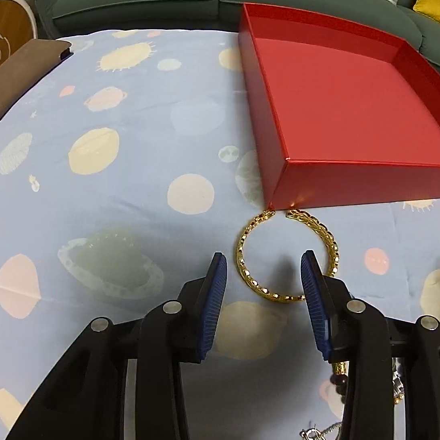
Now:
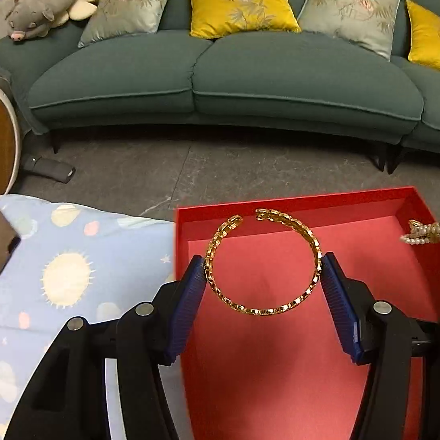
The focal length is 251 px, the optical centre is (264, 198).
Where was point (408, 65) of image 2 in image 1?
[412, 12]
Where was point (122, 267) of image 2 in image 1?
[184, 46]
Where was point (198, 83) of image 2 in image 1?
out of view
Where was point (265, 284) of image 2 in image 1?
[300, 60]
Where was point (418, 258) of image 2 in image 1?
[412, 87]
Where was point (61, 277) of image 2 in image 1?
[120, 57]
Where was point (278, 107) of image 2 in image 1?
hidden
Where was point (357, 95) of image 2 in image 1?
[363, 20]
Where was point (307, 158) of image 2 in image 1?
hidden
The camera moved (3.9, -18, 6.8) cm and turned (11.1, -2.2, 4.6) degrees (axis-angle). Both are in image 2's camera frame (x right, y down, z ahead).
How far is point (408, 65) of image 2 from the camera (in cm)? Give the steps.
In image 1: (412, 12)
Lens distortion: too large to triangulate
Estimated depth ≈ 77.6 cm
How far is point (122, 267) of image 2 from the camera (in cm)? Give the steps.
In image 1: (184, 46)
Lens distortion: too large to triangulate
Estimated depth ≈ 19.8 cm
